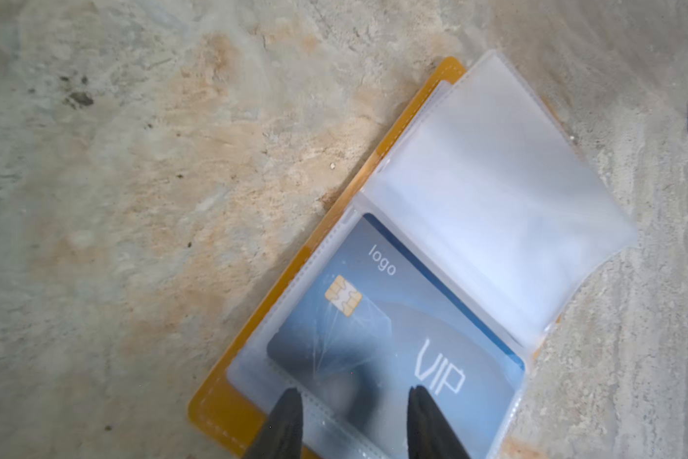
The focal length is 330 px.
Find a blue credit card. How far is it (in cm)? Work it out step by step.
Pixel: (378, 333)
Endpoints: (314, 281), (495, 437)
Apparent size = √((495 − 314)² + (437 − 281)²) = 239 px
Physical size ≈ 8.7 cm
Distance from the camera = focal length × physical size / apparent size = 330 × 8.7 / 239 = 12.0 cm
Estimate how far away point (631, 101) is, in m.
0.19
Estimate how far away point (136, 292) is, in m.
0.10
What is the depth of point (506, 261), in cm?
13.3
